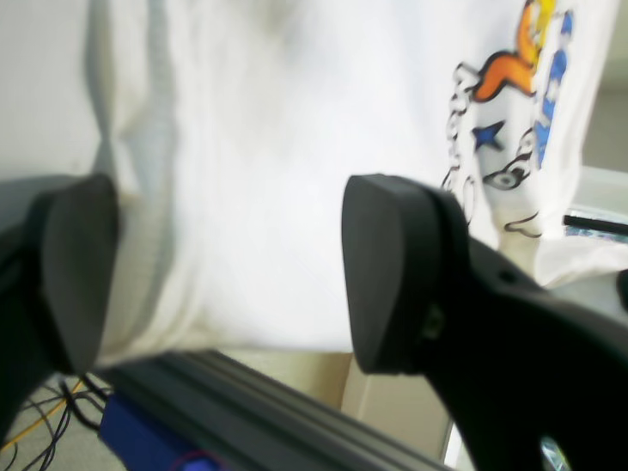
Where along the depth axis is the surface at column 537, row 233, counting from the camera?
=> Looks like 43.7 cm.
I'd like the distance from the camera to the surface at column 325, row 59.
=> Depth: 16.5 cm.
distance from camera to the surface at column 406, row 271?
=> 8.3 cm or so.
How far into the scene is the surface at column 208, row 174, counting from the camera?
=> The camera is 13.3 cm from the surface at column 208, row 174.
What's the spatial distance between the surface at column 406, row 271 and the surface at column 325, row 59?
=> My estimate is 10.7 cm.
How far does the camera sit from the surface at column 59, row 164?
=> Estimated at 9.7 cm.
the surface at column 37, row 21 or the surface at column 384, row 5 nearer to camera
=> It's the surface at column 37, row 21.
